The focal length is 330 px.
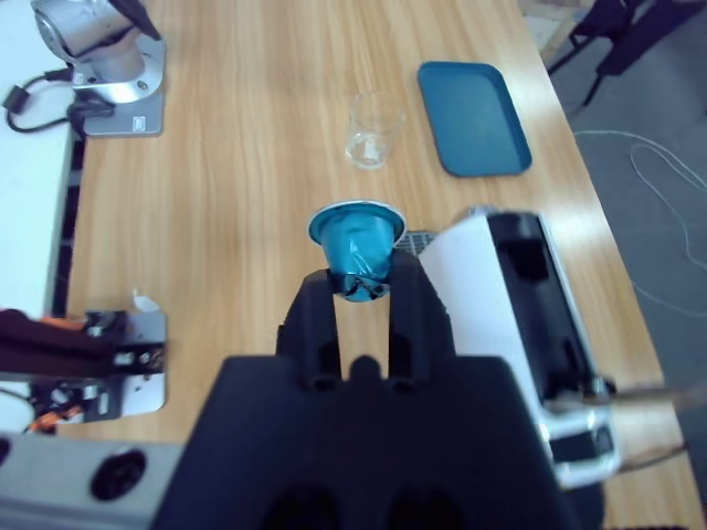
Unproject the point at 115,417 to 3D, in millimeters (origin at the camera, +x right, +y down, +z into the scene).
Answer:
(-259, 144, 340)

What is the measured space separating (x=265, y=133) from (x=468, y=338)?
0.426m

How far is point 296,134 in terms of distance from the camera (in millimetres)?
504

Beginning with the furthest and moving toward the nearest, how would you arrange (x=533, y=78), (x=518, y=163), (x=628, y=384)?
(x=533, y=78)
(x=518, y=163)
(x=628, y=384)

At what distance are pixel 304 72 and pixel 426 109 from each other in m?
0.215

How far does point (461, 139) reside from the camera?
0.560 metres

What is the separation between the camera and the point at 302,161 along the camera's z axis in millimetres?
492

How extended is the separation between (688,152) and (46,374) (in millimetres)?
2875

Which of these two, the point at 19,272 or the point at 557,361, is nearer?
the point at 557,361

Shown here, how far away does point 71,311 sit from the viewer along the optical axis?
14.70 inches

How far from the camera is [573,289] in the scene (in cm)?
51.5

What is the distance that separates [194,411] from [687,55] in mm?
3660

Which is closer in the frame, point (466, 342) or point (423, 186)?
point (466, 342)

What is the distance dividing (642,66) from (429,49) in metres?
2.442

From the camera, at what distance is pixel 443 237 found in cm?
28.1

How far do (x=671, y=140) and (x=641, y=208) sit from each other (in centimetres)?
64.6

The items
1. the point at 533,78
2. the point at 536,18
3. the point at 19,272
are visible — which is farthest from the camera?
the point at 536,18

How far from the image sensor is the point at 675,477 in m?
0.449

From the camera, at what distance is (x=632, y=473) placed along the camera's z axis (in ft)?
1.442

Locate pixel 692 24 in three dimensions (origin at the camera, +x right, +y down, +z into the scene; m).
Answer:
(2.668, -2.073, 2.439)

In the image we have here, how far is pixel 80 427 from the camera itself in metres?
0.341

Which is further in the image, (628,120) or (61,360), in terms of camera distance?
(628,120)

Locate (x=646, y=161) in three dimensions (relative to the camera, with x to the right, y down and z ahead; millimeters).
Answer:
(1582, -662, 1793)
